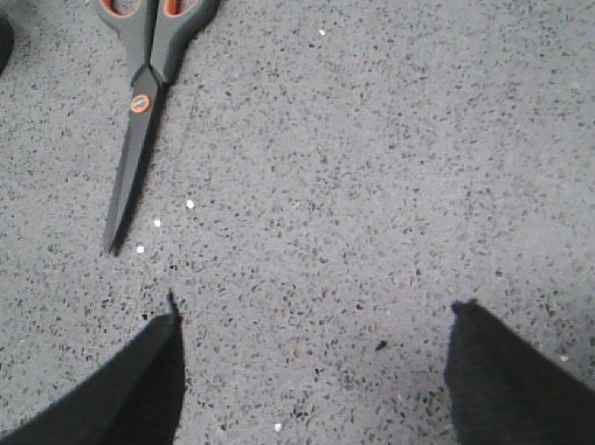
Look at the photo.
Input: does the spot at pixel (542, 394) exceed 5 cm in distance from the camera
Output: yes
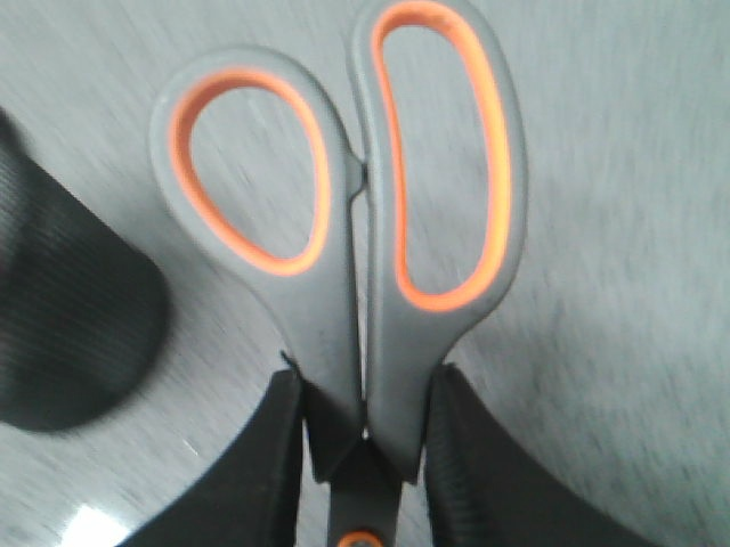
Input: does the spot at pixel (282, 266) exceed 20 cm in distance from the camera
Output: no
